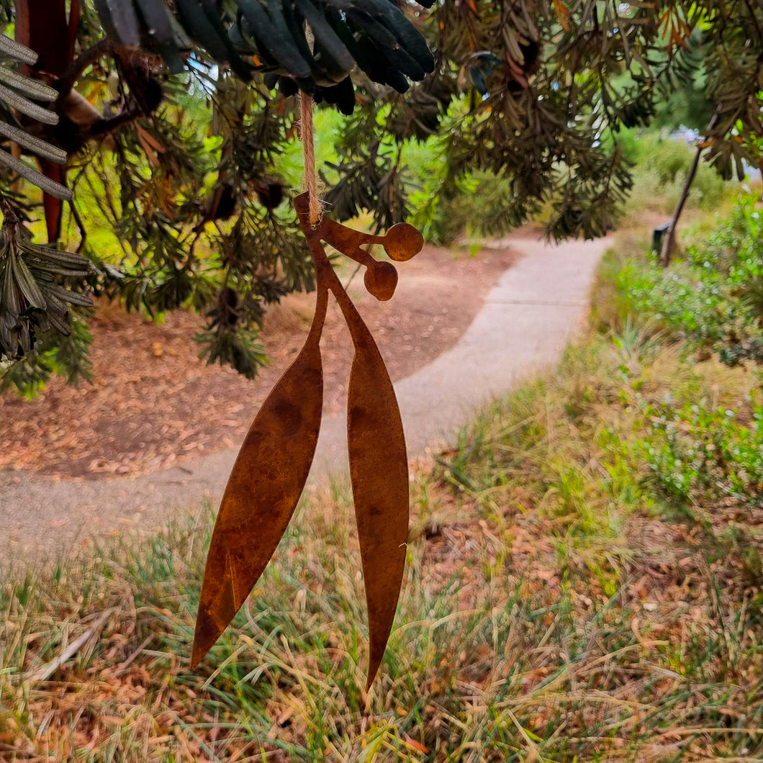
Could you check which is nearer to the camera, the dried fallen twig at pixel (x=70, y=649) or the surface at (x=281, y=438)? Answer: the surface at (x=281, y=438)
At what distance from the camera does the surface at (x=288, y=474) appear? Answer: 0.887 m
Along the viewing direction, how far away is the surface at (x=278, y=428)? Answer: 0.887 m
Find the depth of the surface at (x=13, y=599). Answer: 1.676 m
